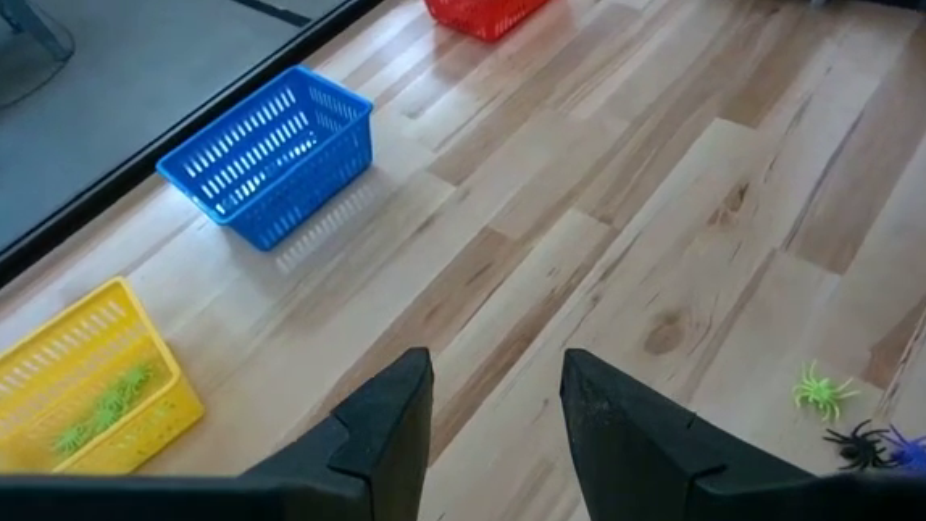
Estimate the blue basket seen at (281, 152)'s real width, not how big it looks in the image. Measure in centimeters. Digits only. 16.6
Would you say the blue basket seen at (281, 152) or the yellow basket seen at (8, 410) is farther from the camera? blue basket
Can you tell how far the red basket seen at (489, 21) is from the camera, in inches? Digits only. 20.2
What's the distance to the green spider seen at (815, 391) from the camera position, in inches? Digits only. 11.5
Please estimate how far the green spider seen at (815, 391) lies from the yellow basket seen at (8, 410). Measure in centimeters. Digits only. 51.2
